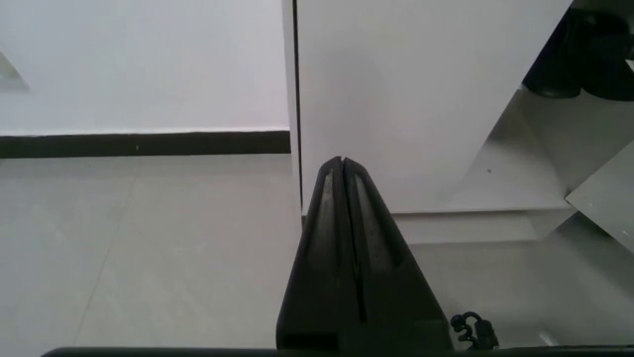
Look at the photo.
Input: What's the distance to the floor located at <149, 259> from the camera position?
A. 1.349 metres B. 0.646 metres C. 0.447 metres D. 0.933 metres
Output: B. 0.646 metres
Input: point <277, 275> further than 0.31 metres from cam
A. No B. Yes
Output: B. Yes
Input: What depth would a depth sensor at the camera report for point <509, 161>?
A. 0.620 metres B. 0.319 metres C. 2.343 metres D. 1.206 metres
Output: A. 0.620 metres
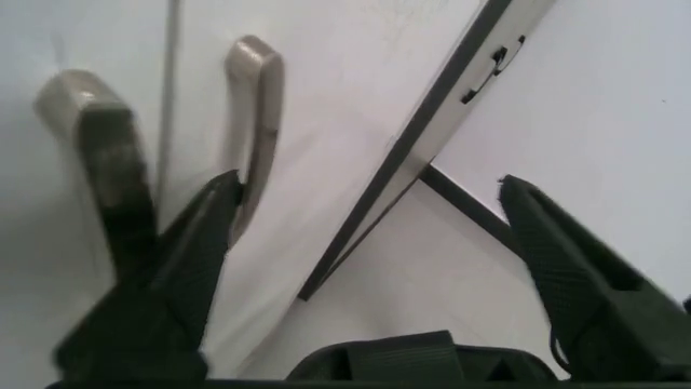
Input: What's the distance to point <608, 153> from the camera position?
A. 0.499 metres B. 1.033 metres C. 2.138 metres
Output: B. 1.033 metres
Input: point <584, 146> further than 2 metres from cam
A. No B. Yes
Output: A. No
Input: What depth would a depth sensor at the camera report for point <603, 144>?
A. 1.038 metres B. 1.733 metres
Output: A. 1.038 metres
